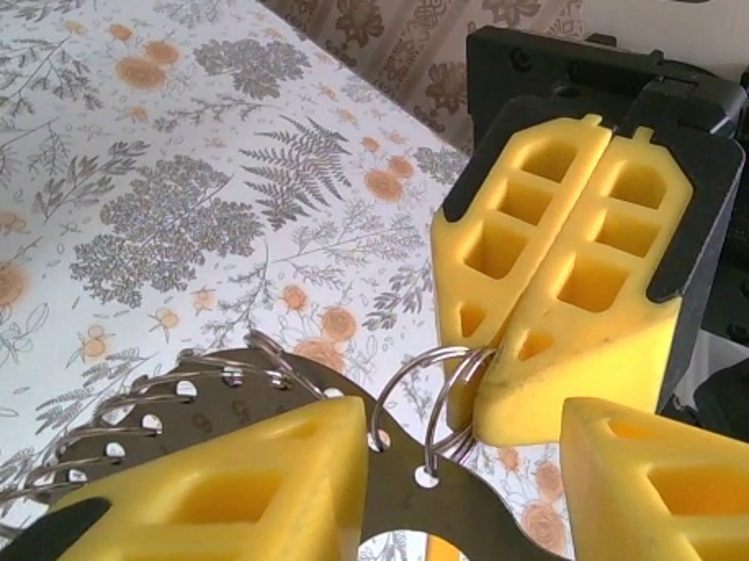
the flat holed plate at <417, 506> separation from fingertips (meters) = 0.017
